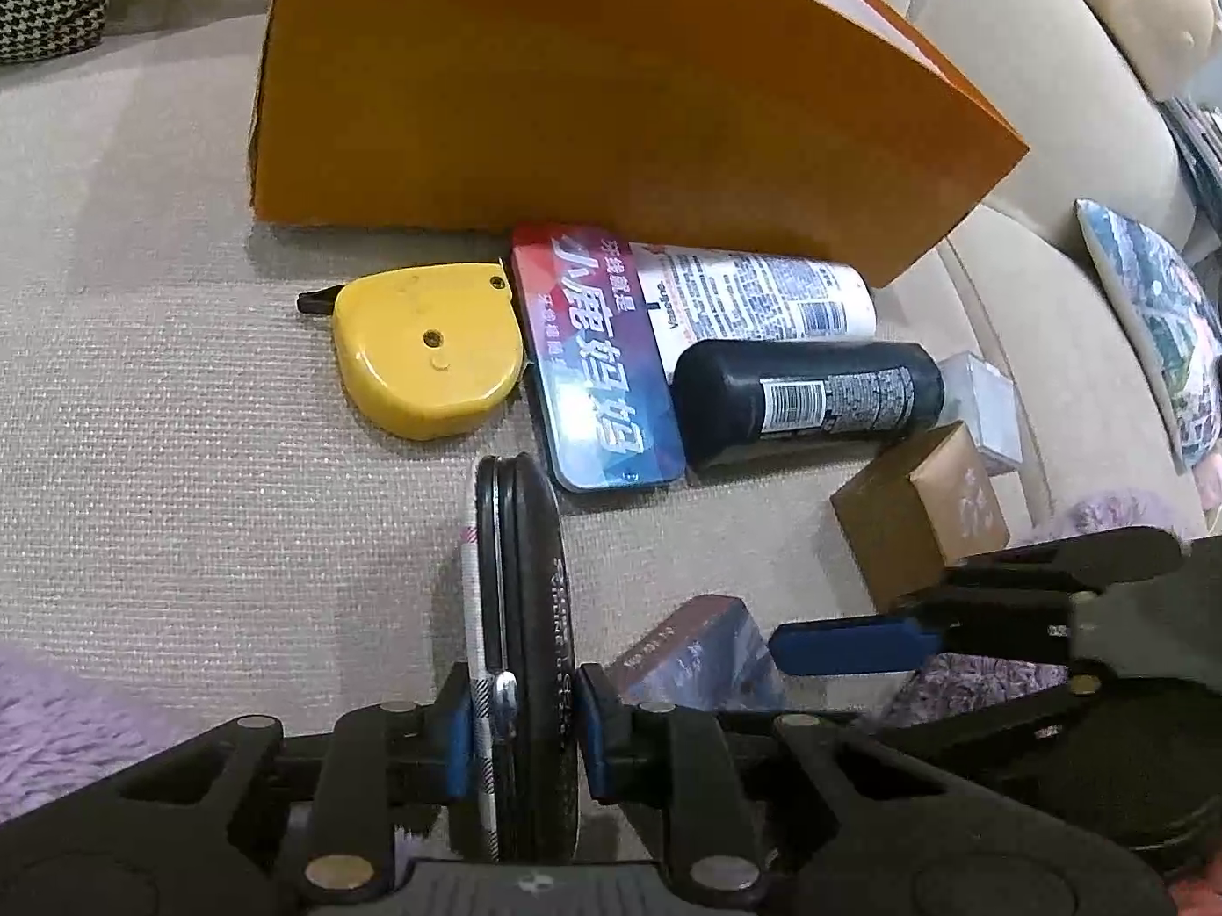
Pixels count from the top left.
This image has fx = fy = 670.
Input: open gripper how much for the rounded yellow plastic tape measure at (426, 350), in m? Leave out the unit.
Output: 0.057
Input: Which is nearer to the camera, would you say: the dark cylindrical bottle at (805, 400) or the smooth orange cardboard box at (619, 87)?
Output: smooth orange cardboard box
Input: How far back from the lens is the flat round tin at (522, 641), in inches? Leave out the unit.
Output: 5.4
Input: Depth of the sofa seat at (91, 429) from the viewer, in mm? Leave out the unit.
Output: 163
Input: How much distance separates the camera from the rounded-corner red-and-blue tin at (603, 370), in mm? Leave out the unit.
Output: 215
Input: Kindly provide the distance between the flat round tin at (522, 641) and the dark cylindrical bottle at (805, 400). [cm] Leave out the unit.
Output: 14.0
